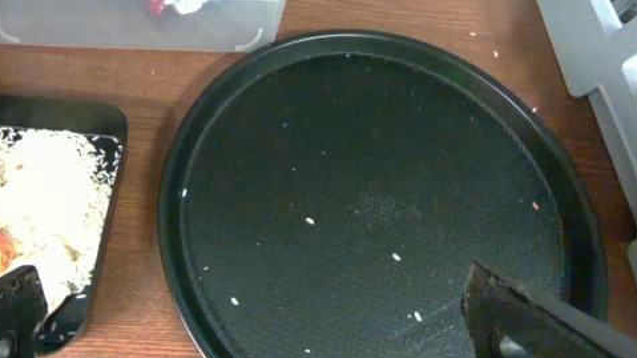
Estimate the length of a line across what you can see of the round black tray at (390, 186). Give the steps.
Physical span ≈ 36.3 cm
Opposite edges: (160, 201), (585, 201)
Span in pixels = 585 - 160 = 425 px
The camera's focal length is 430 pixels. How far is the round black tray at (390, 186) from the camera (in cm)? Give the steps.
Depth = focal length × physical span / span in pixels = 430 × 36.3 / 425 = 36.7 cm
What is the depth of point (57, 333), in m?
0.30
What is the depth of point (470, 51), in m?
0.47
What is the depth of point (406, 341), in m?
0.32
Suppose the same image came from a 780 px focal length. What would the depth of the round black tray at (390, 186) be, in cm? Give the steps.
Depth = focal length × physical span / span in pixels = 780 × 36.3 / 425 = 66.6 cm
